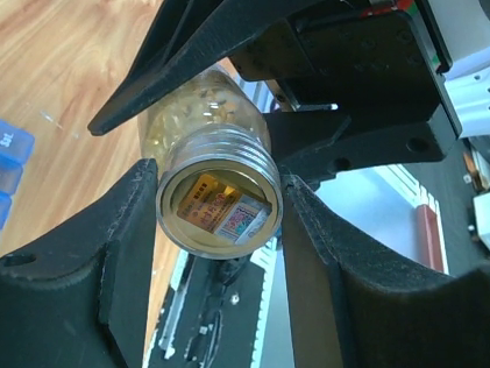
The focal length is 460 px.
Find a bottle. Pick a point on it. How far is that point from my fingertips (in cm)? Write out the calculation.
Where the fingertips would meet: pixel (226, 179), depth ~ 14.9 cm
Bottle: pixel (204, 133), depth ~ 14.6 cm
Forward = object depth - fingertip depth = 14.6 - 14.9 = -0.3 cm
Right of the fingertips ~ -0.7 cm
Down from the fingertips ~ -1.5 cm
Distance = sqrt(forward**2 + right**2 + down**2) = sqrt((-0.3)**2 + (-0.7)**2 + (-1.5)**2) = 1.7 cm
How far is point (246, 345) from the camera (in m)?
0.456
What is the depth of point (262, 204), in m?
0.136
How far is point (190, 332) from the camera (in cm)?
42.0
